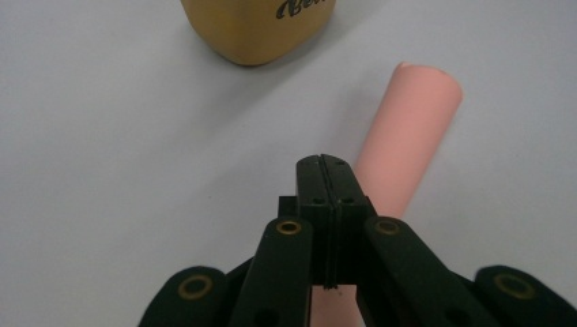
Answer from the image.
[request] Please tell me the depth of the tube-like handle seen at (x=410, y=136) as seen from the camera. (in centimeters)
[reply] about 12.7 centimeters
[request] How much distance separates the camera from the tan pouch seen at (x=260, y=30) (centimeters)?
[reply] about 13.4 centimeters
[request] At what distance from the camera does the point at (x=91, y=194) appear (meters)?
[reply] about 0.137 meters
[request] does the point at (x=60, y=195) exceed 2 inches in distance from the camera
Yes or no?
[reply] yes
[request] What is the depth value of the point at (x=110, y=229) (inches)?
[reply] about 5.2 inches
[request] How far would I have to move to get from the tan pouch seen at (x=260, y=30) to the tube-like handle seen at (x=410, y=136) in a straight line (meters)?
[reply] about 0.082 meters
